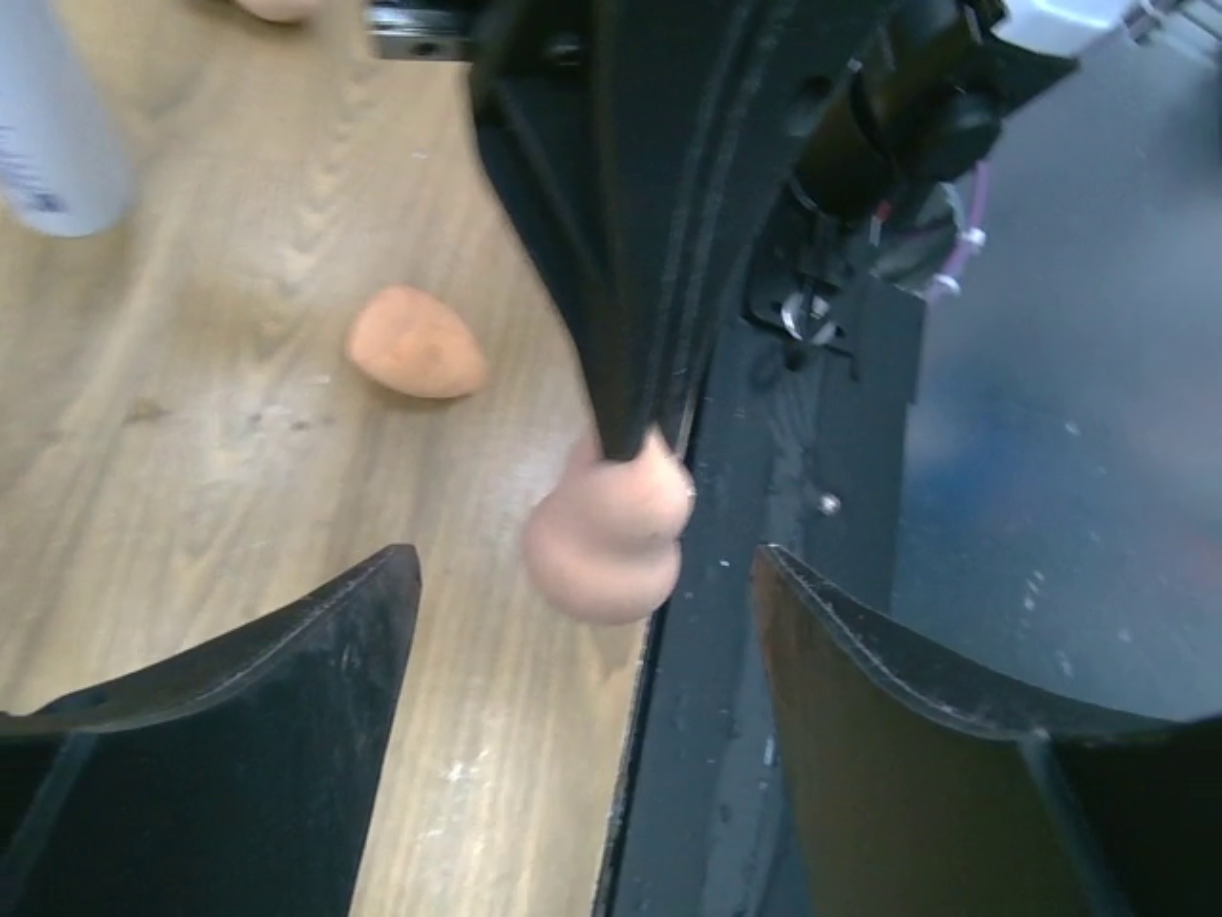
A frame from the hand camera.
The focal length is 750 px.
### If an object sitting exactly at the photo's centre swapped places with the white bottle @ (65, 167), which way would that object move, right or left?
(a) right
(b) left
b

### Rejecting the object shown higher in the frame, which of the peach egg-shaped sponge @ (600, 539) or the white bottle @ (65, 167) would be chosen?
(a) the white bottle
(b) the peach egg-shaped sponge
b

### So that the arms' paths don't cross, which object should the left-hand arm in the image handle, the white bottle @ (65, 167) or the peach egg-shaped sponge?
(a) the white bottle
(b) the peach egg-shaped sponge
a

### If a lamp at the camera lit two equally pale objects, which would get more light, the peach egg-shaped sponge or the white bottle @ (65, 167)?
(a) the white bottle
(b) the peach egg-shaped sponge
b

